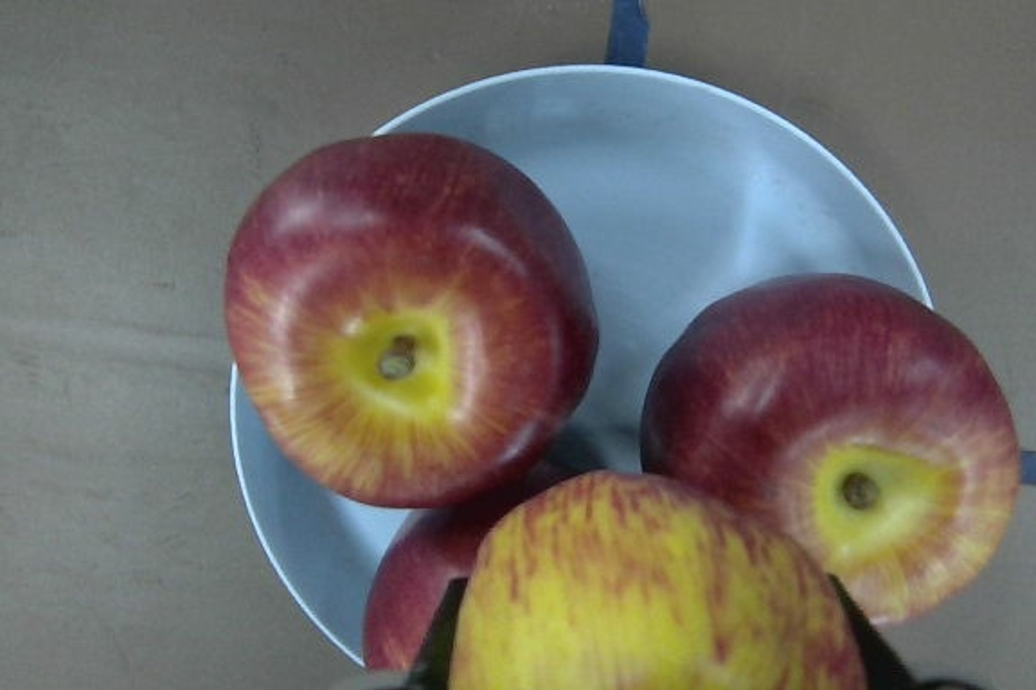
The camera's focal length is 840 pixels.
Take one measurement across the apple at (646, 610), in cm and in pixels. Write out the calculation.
Physical size: about 5.7 cm
Endpoints: (461, 610), (844, 610)
Size in pixels = 844 - 461 = 383 px
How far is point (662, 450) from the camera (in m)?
0.182
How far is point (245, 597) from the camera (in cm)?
24.9
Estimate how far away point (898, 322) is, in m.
0.166
